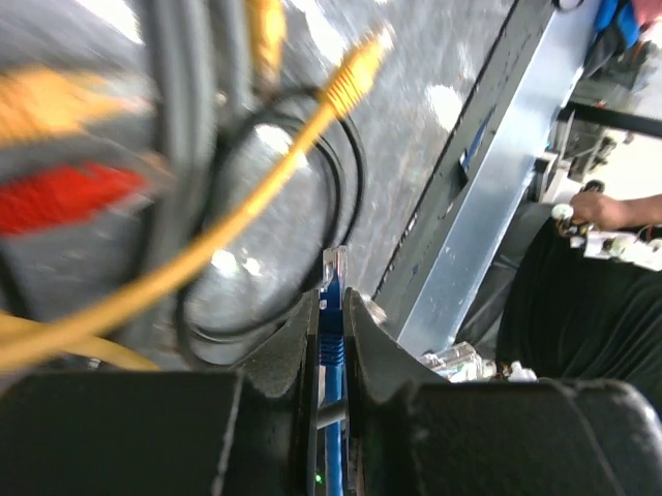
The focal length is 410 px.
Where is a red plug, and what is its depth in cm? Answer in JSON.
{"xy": [63, 195], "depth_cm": 9.6}
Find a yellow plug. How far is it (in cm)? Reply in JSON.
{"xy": [267, 23], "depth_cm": 12.8}
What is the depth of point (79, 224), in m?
0.113
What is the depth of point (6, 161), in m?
0.093
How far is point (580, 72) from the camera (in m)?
0.828
